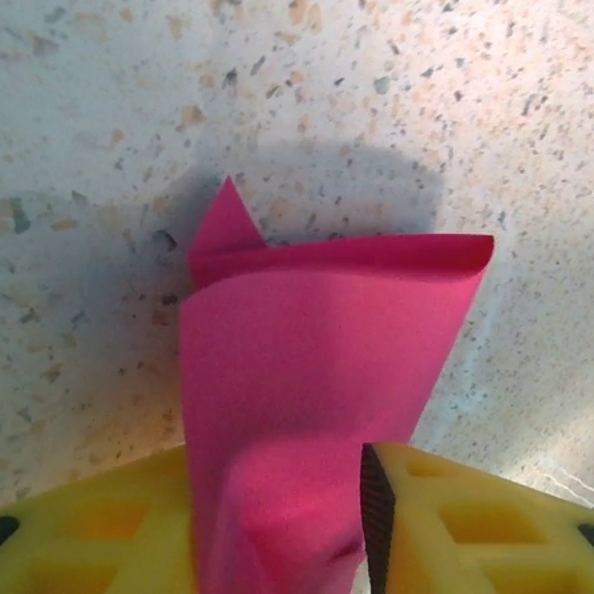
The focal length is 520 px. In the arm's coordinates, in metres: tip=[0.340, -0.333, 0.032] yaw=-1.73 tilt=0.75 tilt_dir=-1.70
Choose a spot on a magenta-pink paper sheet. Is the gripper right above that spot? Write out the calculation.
Magenta-pink paper sheet: pixel (303, 355)
Spot straight below the gripper: (279, 450)
Gap right in the picture ≈ 0.006 m
Gap up in the picture ≈ 0.018 m
Picture right, in the arm's axes = (cos(yaw), sin(yaw)) = (cos(-1.73), sin(-1.73)) = (-0.159, -0.987)
Picture up, in the arm's axes = (-sin(yaw), cos(yaw)) = (0.987, -0.159)
Move = gap right × picture right + gap up × picture up = 0.006 × (-0.159, -0.987) + 0.018 × (0.987, -0.159) = (0.017, -0.009) m
Target = tip + move = (0.340, -0.333) + (0.017, -0.009) = (0.357, -0.342) m
Length of the move = √(0.017² + (-0.009)²) = 0.019 m
Lined up (within 0.02 m)? 0.019 < 0.02, so yes
